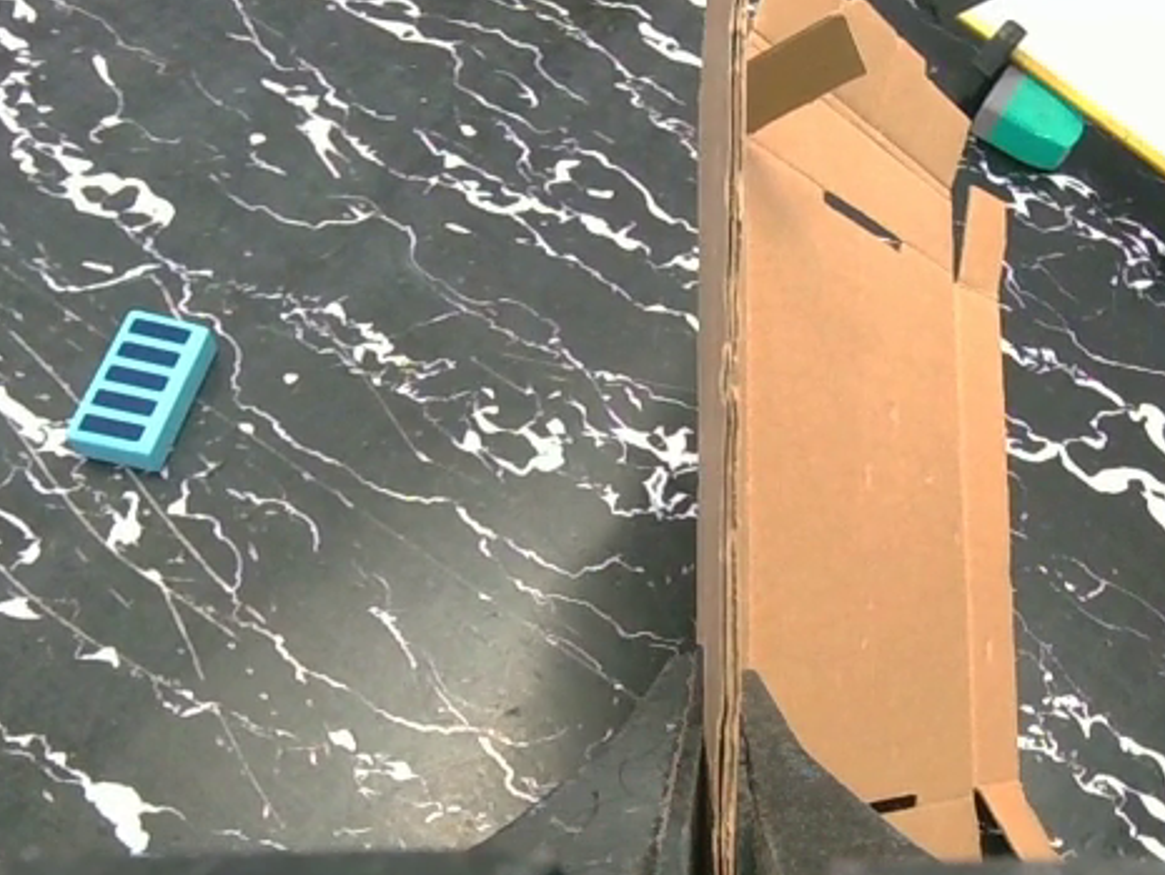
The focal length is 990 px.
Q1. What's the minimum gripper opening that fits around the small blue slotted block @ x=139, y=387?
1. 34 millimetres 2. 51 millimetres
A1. 1.

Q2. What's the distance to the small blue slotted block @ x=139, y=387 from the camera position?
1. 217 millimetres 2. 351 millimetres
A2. 2.

